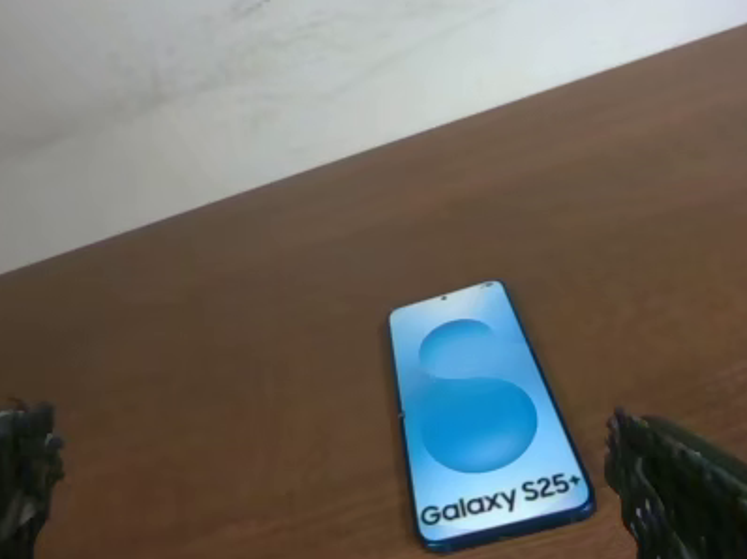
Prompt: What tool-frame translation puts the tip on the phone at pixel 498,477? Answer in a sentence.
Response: Go 3 in to the right, 6 in down and 5 in forward.

